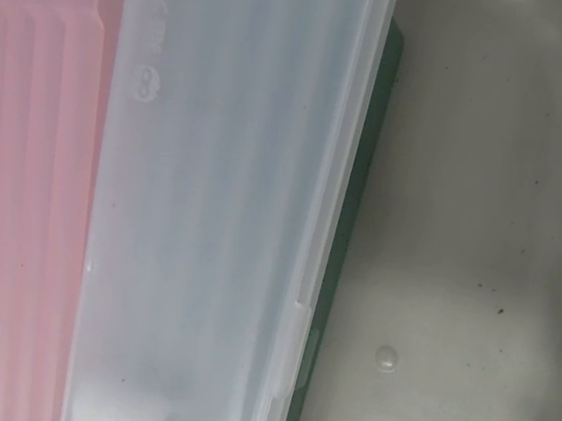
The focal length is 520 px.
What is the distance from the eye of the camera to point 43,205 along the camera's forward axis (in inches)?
6.82

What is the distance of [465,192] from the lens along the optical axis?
15.6cm

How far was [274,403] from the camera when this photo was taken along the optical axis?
0.458ft

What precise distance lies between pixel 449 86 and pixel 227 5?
0.067 metres

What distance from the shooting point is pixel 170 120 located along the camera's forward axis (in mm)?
148

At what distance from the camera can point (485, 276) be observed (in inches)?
6.03

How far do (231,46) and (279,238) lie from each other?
48mm

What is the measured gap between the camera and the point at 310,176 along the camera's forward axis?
134mm

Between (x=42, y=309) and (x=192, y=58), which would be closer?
(x=192, y=58)

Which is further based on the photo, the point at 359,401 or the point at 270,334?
the point at 359,401

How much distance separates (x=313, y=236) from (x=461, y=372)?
0.209 feet

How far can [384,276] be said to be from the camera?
16.5 centimetres

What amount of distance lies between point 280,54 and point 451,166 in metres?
0.060

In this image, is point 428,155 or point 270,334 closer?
point 270,334

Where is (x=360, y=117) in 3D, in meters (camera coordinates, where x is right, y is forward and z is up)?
(0.020, 0.136, 0.021)

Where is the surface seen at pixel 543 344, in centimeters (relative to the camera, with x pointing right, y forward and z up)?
(7.4, 14.7, -3.6)

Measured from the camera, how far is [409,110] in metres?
0.164

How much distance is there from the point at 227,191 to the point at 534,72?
0.288 ft

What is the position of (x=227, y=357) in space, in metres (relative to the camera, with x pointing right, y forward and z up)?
(-0.015, 0.139, -0.038)

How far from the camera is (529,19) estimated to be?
5.96 inches
